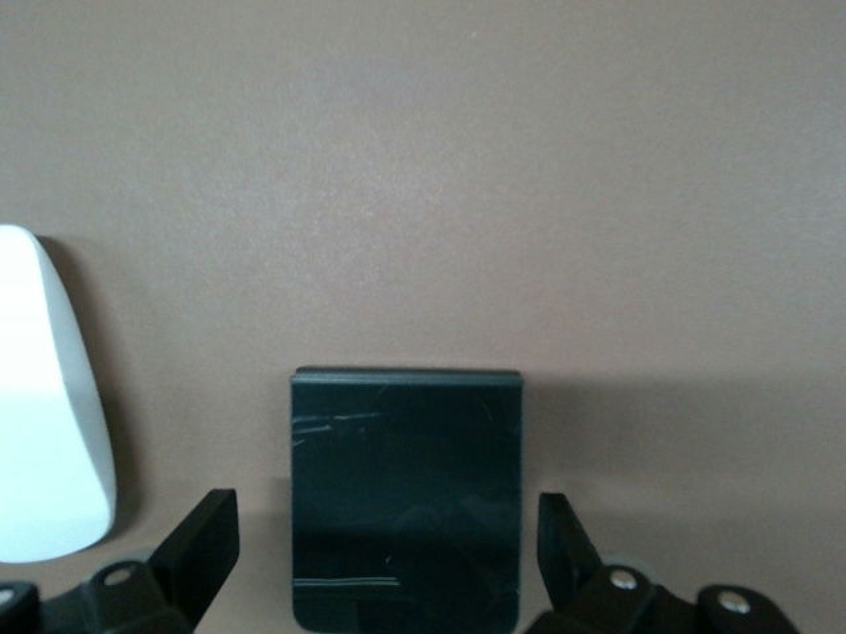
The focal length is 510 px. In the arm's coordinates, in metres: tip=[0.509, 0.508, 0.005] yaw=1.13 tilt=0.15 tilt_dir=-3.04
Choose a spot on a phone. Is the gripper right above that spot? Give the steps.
Phone: pixel (406, 495)
Where the gripper would land: (392, 505)
Gap right in the picture ≈ 0.004 m
Gap up in the picture ≈ 0.003 m
Picture right, in the arm's axes = (cos(yaw), sin(yaw)) = (cos(1.13), sin(1.13)) = (0.427, 0.904)
Picture up, in the arm's axes = (-sin(yaw), cos(yaw)) = (-0.904, 0.427)
Move = gap right × picture right + gap up × picture up = 0.004 × (0.427, 0.904) + 0.003 × (-0.904, 0.427) = (-0.001, 0.005) m
Goal = tip + move = (0.509, 0.508) + (-0.001, 0.005) = (0.508, 0.513) m
Length of the move = √((-0.001)² + 0.005²) = 0.005 m
Lined up (within 0.02 m)? 0.005 < 0.02, so yes
